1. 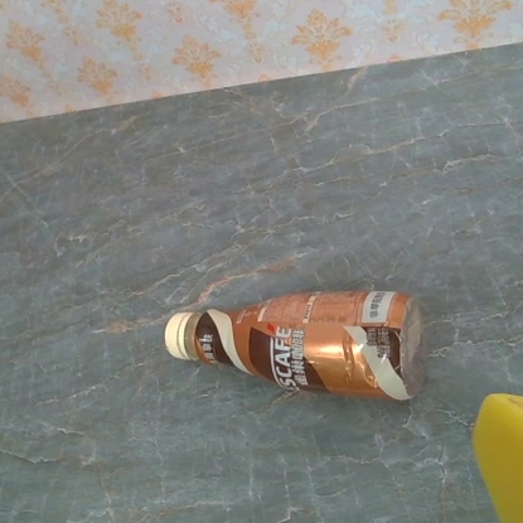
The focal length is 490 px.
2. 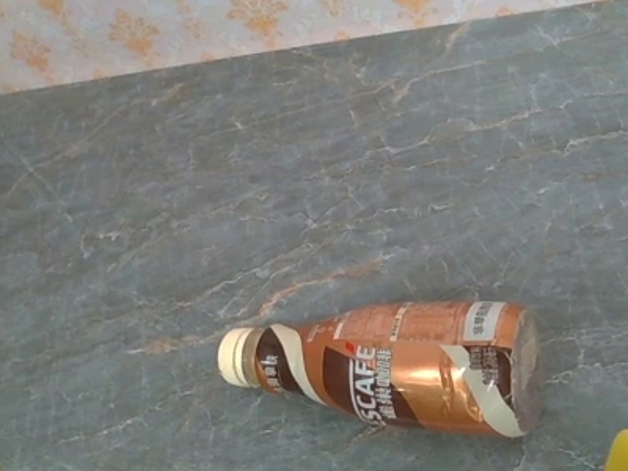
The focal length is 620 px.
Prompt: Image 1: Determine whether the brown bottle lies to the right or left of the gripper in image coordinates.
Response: right

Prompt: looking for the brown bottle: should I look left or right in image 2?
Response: right

